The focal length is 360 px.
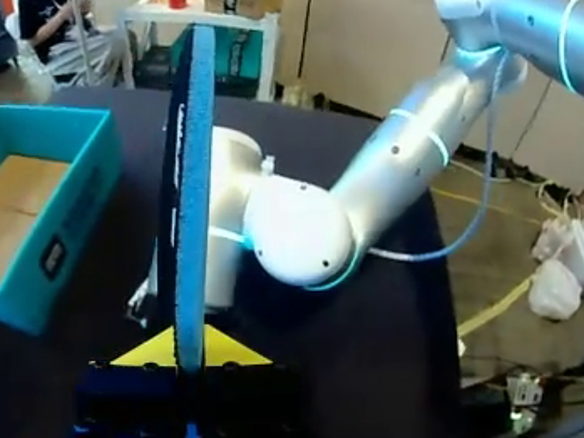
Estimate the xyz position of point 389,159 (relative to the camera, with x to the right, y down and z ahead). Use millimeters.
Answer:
(117, -66, 405)

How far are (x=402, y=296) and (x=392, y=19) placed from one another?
1.681m

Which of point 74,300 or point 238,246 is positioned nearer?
point 238,246

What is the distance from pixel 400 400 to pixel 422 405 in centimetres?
4.0

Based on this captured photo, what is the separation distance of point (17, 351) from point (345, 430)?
475 mm

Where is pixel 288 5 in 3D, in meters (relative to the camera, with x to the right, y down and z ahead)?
(0.048, -1.197, 1.766)

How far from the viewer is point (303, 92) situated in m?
2.180

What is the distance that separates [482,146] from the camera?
2.180m

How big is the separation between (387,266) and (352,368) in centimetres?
19.3

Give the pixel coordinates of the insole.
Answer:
[193,151]

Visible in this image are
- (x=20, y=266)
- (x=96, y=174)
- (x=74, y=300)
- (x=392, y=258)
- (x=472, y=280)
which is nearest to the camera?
(x=20, y=266)

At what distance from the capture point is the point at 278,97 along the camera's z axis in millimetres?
2148

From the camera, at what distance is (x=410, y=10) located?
161.6 cm

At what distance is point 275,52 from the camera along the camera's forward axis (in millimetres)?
1536

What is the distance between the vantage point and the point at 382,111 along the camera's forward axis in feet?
7.012

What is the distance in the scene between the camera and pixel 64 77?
5.052 feet

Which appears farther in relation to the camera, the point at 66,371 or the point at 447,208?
the point at 447,208

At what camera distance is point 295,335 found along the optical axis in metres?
0.497
